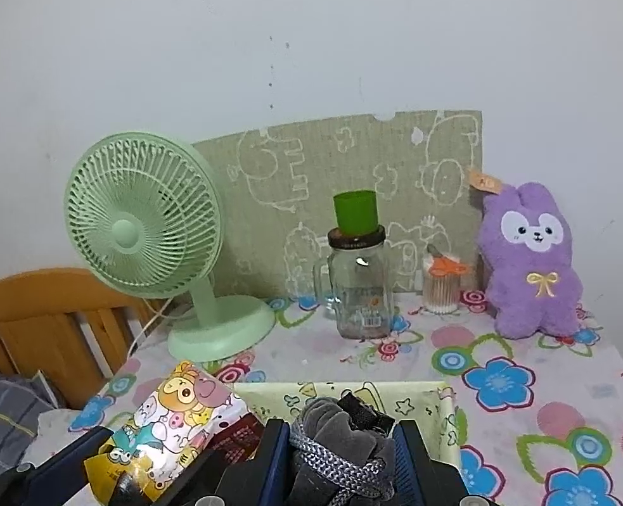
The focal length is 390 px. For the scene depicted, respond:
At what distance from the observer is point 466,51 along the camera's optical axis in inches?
18.93

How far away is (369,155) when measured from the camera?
568mm

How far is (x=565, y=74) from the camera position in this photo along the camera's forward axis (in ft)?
1.483

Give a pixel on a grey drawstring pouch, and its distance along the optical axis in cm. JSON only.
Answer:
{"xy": [338, 470], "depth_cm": 9.2}

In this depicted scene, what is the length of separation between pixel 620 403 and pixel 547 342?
5.34 inches

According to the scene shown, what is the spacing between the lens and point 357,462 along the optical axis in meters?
0.096

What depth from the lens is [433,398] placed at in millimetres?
258

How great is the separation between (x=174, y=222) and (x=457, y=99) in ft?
1.361

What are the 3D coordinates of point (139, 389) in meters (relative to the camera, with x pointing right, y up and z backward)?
(-0.241, -0.177, -0.478)

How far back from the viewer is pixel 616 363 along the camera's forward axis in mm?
356

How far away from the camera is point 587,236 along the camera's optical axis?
0.523 metres

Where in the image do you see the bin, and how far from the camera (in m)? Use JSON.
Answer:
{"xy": [445, 413], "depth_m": 0.230}

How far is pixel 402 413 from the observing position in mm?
266

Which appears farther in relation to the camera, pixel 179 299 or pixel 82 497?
pixel 179 299

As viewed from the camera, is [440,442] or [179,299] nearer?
[440,442]

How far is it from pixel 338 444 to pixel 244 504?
0.122ft

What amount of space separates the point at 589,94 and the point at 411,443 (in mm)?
613

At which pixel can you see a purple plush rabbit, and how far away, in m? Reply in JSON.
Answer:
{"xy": [531, 261], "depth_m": 0.441}

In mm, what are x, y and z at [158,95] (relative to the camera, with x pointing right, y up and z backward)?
(-257, 276, -592)

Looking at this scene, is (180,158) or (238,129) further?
(238,129)
